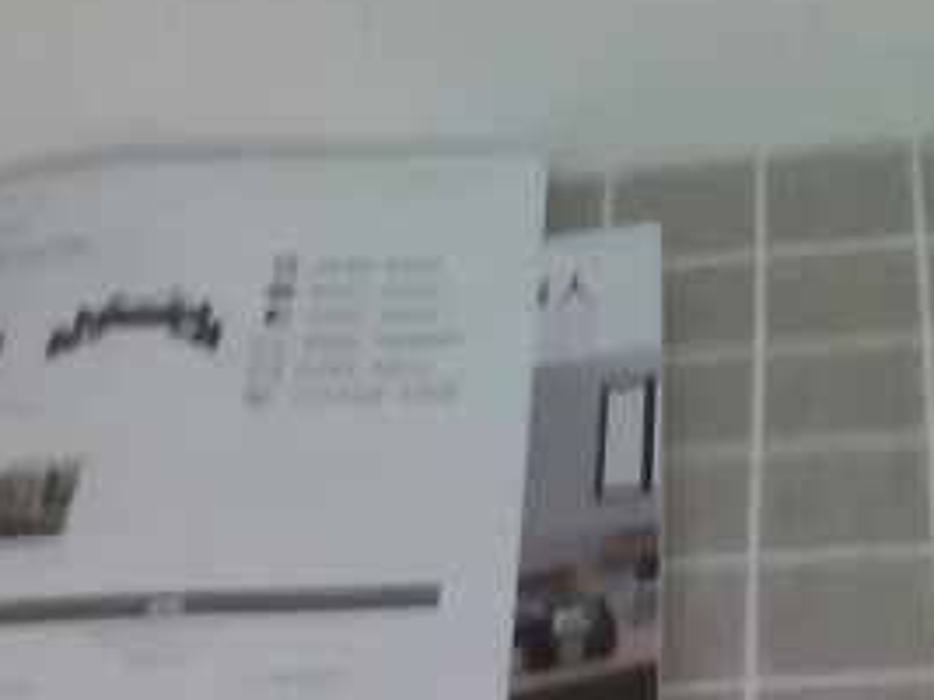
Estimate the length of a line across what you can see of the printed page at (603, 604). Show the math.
Actual size: about 3.7 cm
Edge pixels: (516, 604), (660, 605)
Size in pixels = sqrt((660 - 516)^2 + (605 - 604)^2) = 144 px
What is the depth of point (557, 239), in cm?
64.5
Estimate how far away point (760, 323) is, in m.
0.617
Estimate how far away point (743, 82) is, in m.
0.650
